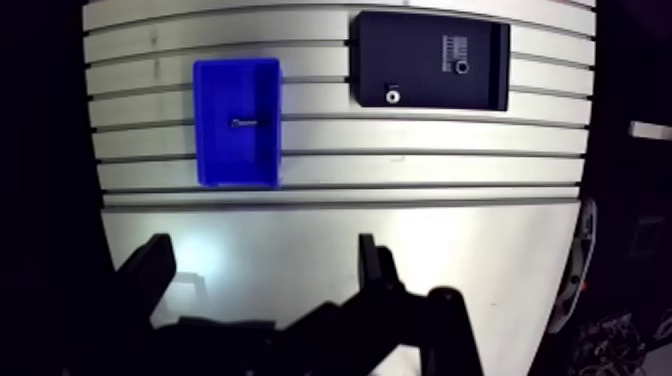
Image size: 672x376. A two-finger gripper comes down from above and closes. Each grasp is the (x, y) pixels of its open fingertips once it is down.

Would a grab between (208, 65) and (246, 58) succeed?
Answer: No

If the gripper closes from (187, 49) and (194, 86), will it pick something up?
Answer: No

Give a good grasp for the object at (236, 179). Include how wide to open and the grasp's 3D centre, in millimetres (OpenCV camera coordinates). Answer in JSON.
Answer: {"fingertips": [[186, 125], [224, 125]], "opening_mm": 51, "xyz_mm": [-160, -92, 462]}

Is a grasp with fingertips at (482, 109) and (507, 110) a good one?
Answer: No

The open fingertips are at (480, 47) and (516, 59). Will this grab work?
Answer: Yes

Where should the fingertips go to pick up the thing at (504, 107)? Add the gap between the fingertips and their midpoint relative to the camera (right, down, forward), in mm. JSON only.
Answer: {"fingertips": [[482, 55], [513, 78]], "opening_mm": 58, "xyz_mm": [233, -184, 478]}

